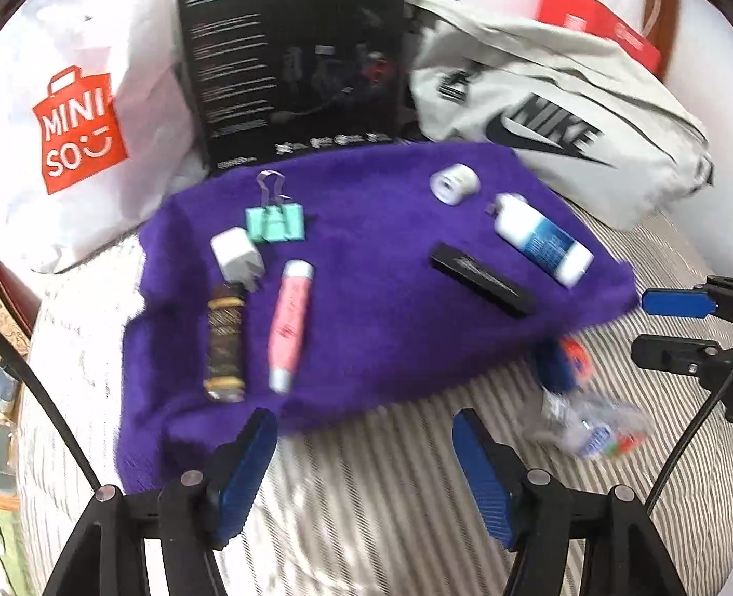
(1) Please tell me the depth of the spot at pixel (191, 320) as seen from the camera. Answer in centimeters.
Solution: approx. 18.5 cm
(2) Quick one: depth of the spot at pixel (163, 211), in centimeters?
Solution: approx. 21.9 cm
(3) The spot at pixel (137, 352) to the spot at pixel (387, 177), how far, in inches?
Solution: approx. 9.7 in
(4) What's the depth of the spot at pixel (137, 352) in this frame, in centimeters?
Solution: approx. 14.0 cm
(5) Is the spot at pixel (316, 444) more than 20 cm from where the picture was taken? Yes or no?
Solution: no
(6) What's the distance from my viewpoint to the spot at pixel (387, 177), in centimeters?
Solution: approx. 28.3 cm
